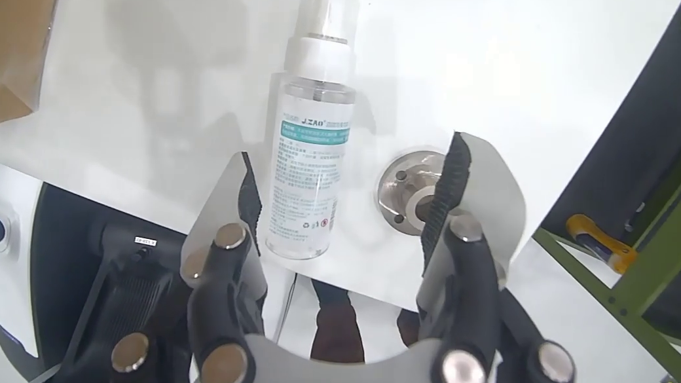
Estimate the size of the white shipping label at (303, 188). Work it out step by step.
True span ~ 8.1 cm
Edges: (295, 245), (317, 101)
Span in pixels = sqrt((317 - 295)**2 + (245 - 101)**2) = 146 px
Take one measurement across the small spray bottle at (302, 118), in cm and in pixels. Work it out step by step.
True span ~ 3.7 cm
Edges: (277, 115), (349, 126)
Span in pixels = sqrt((349 - 277)**2 + (126 - 115)**2) = 73 px
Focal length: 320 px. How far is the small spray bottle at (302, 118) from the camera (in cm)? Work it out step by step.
Depth = focal length * true span / span in pixels = 320 * 3.7 / 73 = 16.2 cm
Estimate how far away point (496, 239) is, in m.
0.091
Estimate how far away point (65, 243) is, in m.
0.563
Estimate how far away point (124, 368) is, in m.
0.065
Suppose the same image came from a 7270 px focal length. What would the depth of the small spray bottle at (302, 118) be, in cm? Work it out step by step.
Depth = focal length * true span / span in pixels = 7270 * 3.7 / 73 = 368.5 cm
